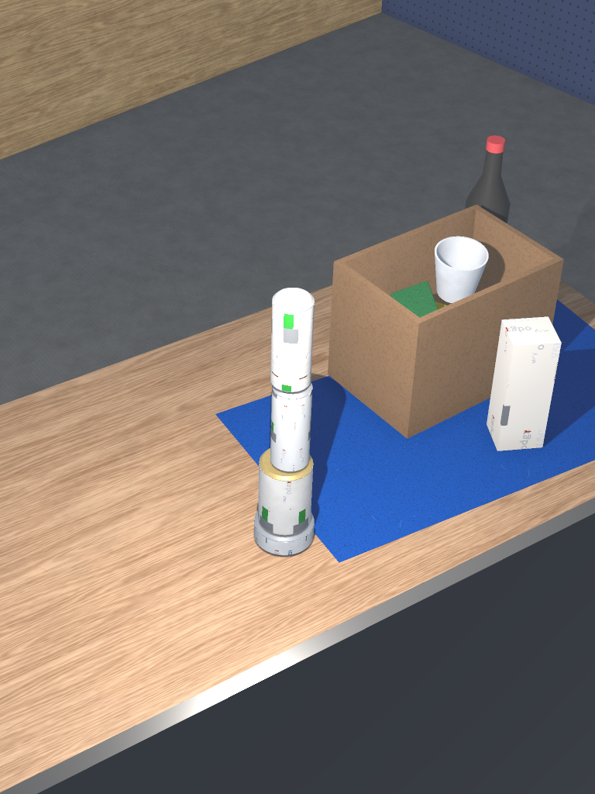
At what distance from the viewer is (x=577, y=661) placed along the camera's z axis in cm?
185.4

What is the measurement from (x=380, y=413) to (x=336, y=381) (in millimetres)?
112

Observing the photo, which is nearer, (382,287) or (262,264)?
(382,287)

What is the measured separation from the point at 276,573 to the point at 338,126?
3.099 meters

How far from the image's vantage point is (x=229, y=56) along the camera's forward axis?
5121 millimetres

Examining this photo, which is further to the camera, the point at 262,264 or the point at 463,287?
the point at 262,264

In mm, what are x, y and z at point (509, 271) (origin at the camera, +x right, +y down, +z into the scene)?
(346, -204, 2324)

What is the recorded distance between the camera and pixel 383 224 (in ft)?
14.315

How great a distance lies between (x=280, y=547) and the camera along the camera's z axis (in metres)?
1.991

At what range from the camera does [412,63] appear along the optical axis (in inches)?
206.71

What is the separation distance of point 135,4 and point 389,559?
3.157 m

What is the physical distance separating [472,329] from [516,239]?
203mm

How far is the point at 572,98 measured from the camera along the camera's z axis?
5063mm

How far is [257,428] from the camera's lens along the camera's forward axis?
2.223 metres

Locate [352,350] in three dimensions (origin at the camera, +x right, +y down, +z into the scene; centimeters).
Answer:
(8.7, -7.4, 224.8)

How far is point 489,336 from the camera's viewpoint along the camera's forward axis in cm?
220.8

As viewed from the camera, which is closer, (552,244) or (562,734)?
(562,734)
